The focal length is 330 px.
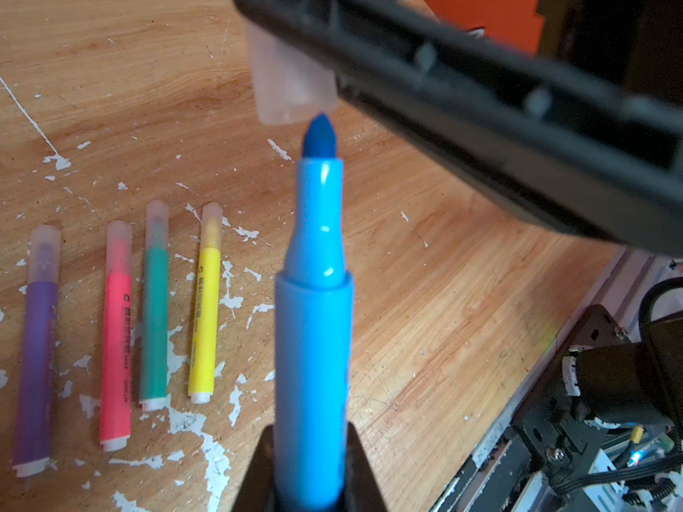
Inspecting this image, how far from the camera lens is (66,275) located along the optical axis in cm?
19.7

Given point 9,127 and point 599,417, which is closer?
point 9,127

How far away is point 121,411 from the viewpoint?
17.8cm

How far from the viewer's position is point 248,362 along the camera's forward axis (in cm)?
22.9

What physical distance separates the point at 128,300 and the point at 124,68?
0.20 metres

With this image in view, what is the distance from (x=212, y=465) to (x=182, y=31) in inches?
14.13

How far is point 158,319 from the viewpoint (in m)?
0.20

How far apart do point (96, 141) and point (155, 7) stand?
0.17 meters

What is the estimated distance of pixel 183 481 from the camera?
0.19 meters

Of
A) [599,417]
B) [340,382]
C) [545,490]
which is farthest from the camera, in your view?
[599,417]

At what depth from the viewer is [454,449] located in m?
0.27

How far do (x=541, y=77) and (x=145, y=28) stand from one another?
376mm

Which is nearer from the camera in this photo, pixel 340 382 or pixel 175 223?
pixel 340 382

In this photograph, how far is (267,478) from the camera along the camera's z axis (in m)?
0.07

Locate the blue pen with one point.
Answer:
(312,337)

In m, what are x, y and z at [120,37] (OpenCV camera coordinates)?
(-0.203, -0.187, 0.278)

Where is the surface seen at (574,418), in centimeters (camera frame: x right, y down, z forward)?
(20.6, 13.7, 32.5)

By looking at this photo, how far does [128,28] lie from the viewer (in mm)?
285
